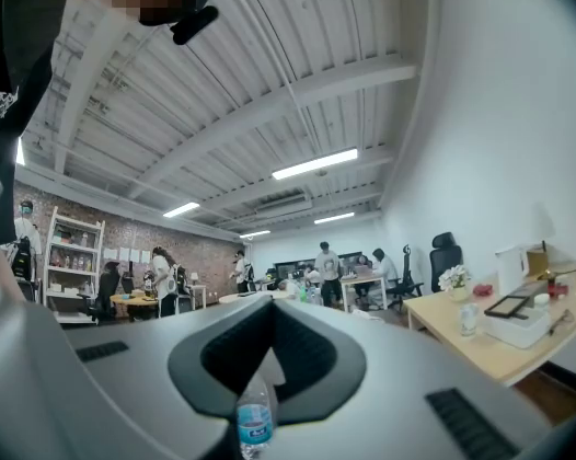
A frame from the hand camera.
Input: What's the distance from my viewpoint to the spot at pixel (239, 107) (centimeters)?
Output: About 171.2 centimeters
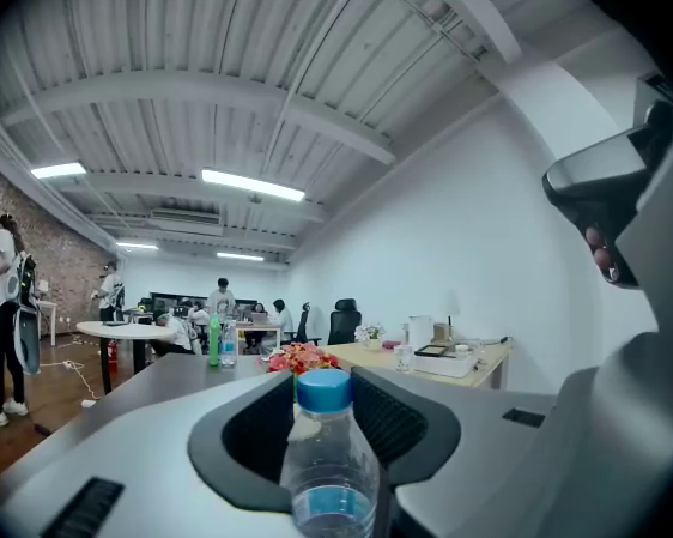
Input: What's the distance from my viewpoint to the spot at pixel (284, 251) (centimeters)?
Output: About 530.4 centimeters
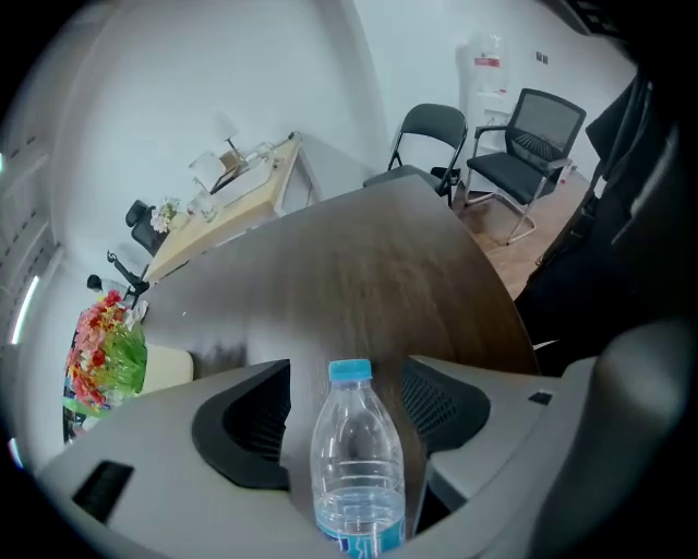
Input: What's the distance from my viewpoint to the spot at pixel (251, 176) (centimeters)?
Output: About 44.8 centimeters
